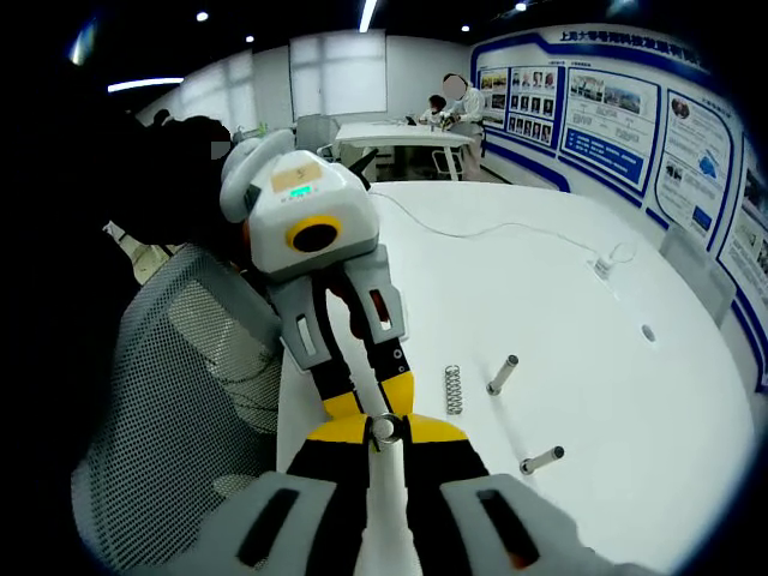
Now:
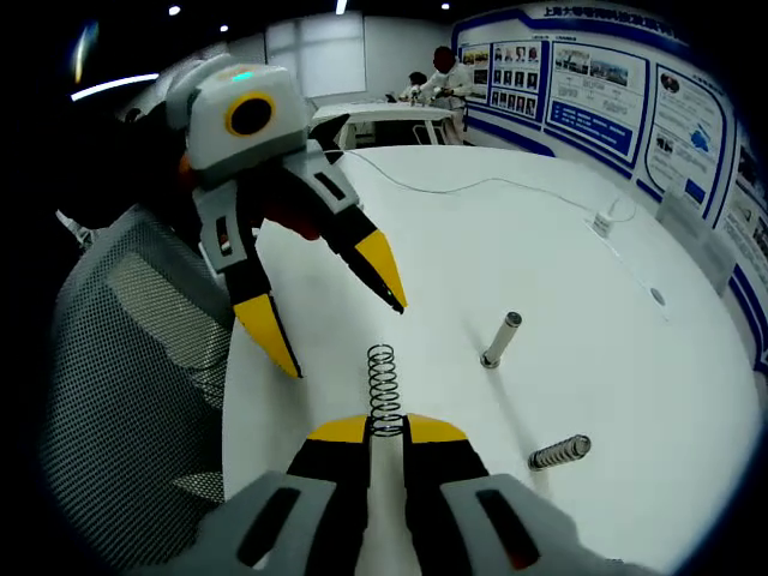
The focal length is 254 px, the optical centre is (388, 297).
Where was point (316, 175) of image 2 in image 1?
moved
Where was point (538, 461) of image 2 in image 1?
[528, 467]
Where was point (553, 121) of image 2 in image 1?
[568, 149]
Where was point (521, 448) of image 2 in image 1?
[516, 455]
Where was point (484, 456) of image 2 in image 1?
[484, 456]
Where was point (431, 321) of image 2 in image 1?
[451, 356]
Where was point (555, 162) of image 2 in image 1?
[567, 201]
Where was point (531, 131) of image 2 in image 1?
[545, 158]
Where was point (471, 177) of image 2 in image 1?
[487, 219]
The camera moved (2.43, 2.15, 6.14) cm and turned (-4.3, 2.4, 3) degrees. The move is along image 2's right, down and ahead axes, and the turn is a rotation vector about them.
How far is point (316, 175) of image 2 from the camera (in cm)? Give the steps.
Same point in image 1: it moved, so can't triangulate
Depth by eye ≈ 14.4 cm
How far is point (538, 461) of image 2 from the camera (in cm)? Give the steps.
Same point in image 1: (528, 467)
Lens distortion: too large to triangulate
Depth by eye ≈ 12.6 cm
